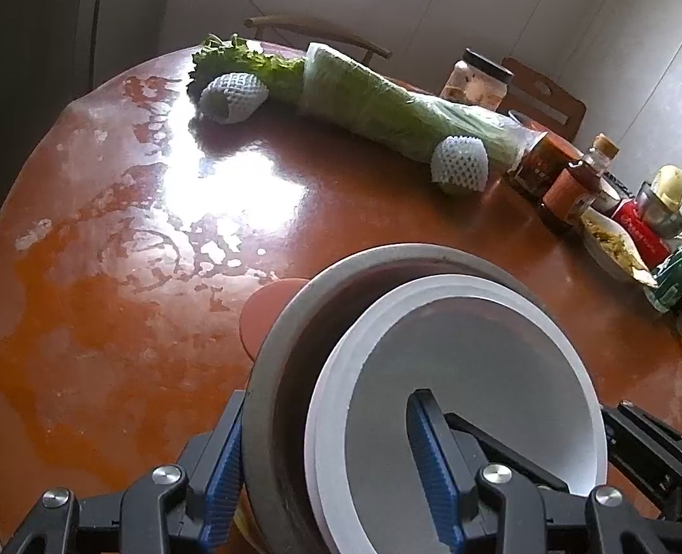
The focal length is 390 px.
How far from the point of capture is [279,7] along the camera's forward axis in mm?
1098

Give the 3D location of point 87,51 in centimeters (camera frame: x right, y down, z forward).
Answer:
(-53.8, -49.4, 60.0)

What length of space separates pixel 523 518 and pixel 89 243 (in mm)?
262

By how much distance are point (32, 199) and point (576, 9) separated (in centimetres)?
179.8

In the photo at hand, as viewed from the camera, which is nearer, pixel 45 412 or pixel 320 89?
pixel 45 412

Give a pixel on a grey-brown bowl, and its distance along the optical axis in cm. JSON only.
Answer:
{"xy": [277, 363], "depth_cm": 11.0}

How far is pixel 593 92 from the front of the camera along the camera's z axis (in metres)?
1.166

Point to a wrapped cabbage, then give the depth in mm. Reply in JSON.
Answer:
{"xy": [385, 109], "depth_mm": 397}

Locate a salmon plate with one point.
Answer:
(267, 309)

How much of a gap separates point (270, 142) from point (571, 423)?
0.348m

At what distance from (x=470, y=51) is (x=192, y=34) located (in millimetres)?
1043

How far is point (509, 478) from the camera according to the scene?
0.072 m

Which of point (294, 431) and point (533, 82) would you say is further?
point (533, 82)

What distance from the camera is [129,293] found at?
204 millimetres

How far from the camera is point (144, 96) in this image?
36.3 centimetres

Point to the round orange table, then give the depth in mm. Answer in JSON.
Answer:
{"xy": [99, 300], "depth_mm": 192}

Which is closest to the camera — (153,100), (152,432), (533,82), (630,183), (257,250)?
(152,432)

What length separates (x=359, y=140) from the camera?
0.438 metres

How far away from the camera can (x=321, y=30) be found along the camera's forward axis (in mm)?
1102

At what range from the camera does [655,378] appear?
35.3 centimetres

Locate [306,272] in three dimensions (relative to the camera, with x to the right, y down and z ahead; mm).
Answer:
(-24, -3, 265)
